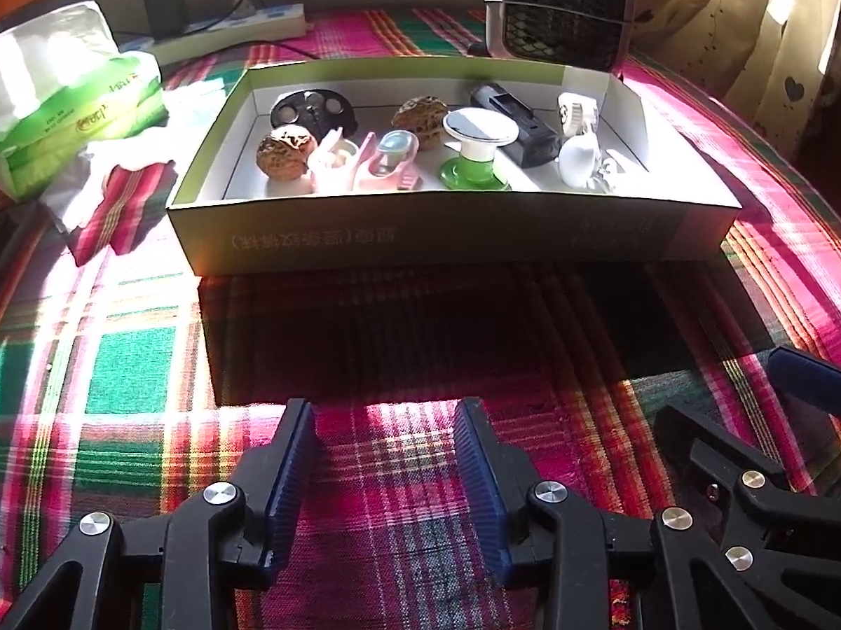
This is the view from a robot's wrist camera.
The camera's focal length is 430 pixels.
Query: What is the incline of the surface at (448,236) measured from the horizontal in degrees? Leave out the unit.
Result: 88
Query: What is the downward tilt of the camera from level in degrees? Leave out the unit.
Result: 52
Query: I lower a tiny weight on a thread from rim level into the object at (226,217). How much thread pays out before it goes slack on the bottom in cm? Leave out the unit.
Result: 4
